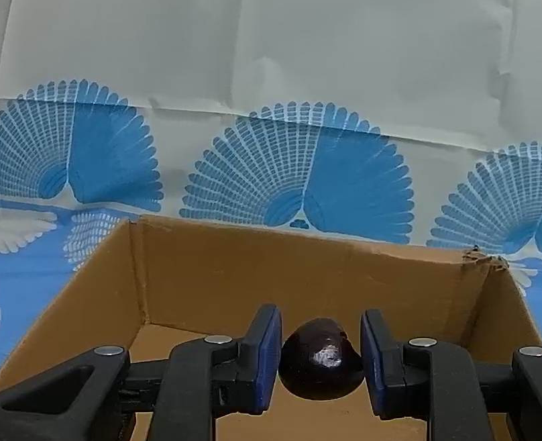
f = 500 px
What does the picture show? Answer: A black two-fingered gripper is around a dark, shiny, rounded object above an open brown box, with a blue and white patterned cloth behind.
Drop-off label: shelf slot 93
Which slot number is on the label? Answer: The label says slot 93.
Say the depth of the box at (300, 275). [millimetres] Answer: Somewhere near 372 mm.
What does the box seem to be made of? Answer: It seems to be made of cardboard.
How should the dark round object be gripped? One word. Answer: Gently
